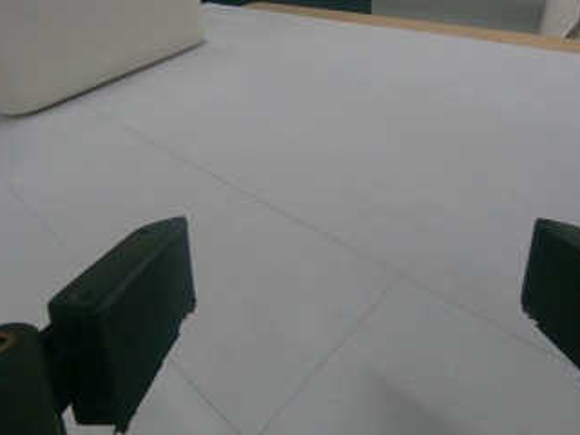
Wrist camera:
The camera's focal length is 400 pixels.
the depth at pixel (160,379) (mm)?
Around 159 mm.
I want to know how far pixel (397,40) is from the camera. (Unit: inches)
Depth: 16.1 in.
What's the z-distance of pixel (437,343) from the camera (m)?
Pixel (437,343) sits about 0.150 m away.
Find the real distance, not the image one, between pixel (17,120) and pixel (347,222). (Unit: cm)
Roughly 33.3 cm.
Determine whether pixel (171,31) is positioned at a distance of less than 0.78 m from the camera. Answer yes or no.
Yes.
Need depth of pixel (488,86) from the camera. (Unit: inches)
The camera is 11.9 in from pixel (488,86).
